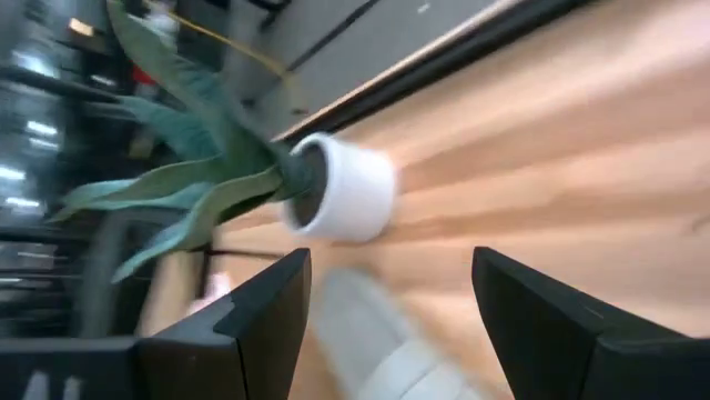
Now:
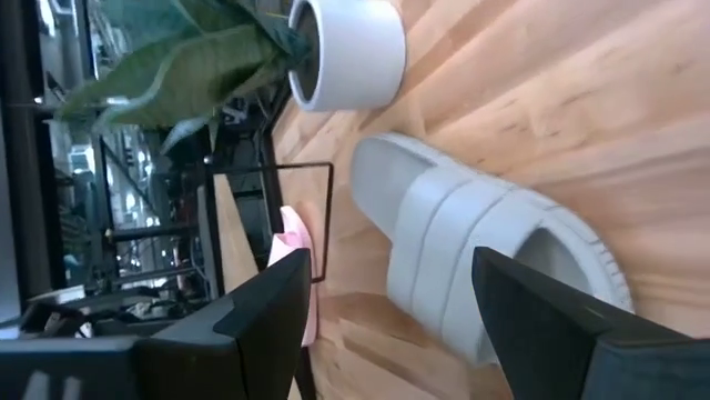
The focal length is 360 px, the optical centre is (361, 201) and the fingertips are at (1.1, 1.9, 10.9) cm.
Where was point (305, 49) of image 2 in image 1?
[309, 183]
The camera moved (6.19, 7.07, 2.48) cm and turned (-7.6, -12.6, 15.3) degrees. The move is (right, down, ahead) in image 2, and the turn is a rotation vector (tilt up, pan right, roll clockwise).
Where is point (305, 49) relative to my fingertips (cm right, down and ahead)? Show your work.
Same point in image 1: (309, 183)
Lens distortion: small
Corrected for the turn = (309, 183) rotated by (7.6, 12.6, -15.3) degrees = (378, 139)
Disparity in y = 139 - 49 = 90 px
Pixels from centre = 139 - 201 = -62 px
Depth = (focal length · move down - pixels from centre · move ahead) / disparity = (360 · 7.07 - (-62) · 2.48) / 90 = (2545.2 - (-153.76)) / 90 = 2698.96 / 90 = 30.0 cm
Right of the camera = (x - centre x) · depth / focal length = (305 - 361) · 30.0 / 360 = -4.7 cm
Down from the camera = (y - centre y) · depth / focal length = (49 - 201) · 30.0 / 360 = -12.7 cm
Offset = (right, down, depth) - fingertips = (-4.7, -12.7, 30.0) - (1.1, 1.9, 10.9) = (-5.8, -14.6, 19.1) cm
Between the fingers? no
